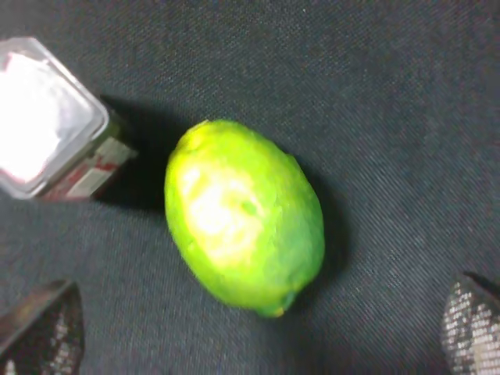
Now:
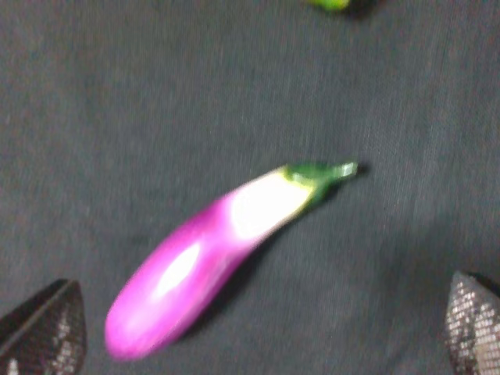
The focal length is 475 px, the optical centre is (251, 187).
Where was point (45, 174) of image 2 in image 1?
out of view
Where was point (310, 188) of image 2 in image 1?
out of view
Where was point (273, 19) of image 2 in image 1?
[193, 306]
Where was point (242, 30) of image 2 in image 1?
[153, 319]
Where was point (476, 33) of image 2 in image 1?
[435, 327]
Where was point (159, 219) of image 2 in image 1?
out of view
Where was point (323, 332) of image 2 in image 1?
out of view
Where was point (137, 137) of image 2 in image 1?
out of view
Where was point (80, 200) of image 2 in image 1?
out of view
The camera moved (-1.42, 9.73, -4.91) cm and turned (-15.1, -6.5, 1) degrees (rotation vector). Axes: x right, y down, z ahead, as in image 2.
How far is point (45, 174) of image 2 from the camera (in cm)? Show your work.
In image 1: out of view, so can't triangulate
Estimated depth ≈ 32.0 cm
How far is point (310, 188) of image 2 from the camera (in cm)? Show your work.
In image 1: out of view, so can't triangulate
Estimated depth ≈ 28.8 cm
